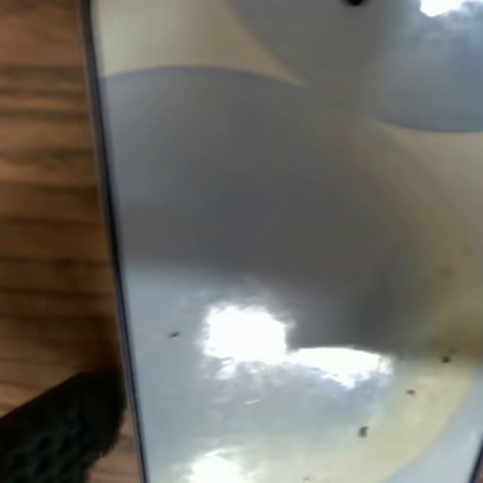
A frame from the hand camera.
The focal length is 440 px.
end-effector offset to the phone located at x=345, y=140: 10 mm right, 57 mm up, 5 mm back.
